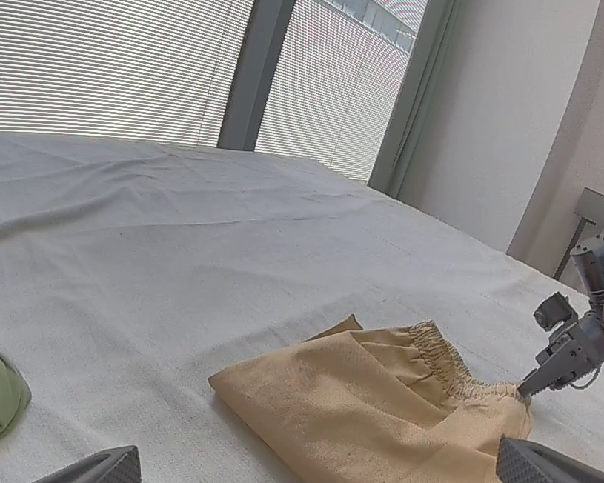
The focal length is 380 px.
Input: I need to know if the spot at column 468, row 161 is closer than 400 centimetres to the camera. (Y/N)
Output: Y
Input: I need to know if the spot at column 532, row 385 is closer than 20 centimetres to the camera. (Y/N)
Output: N
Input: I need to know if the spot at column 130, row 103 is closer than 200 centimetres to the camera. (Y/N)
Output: Y
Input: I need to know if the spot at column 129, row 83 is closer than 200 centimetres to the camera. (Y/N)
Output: Y
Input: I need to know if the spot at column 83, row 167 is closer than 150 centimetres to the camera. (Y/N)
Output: Y
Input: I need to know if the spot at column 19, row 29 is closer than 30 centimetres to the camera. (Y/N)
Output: N
